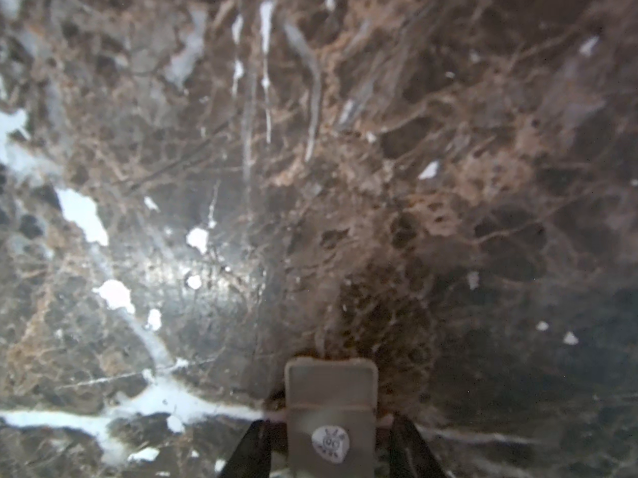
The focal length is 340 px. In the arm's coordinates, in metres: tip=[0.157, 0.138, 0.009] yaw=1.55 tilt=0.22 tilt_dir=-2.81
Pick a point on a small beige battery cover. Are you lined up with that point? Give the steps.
Small beige battery cover: pixel (332, 389)
Where the gripper would land: (323, 438)
Offset right in the picture ≈ 0.003 m
Offset up in the picture ≈ 0.016 m
Picture right, in the arm's axes = (cos(yaw), sin(yaw)) = (cos(1.55), sin(1.55)) = (0.021, 1.000)
Picture up, in the arm's axes = (-sin(yaw), cos(yaw)) = (-1.000, 0.021)
Move = offset right × picture right + offset up × picture up = 0.003 × (0.021, 1.000) + 0.016 × (-1.000, 0.021) = (-0.016, 0.003) m
Goal = tip + move = (0.157, 0.138) + (-0.016, 0.003) = (0.141, 0.141) m
Distance to move = √((-0.016)² + 0.003²) = 0.016 m
Lined up (within 0.02 m)? 0.016 < 0.02, so yes
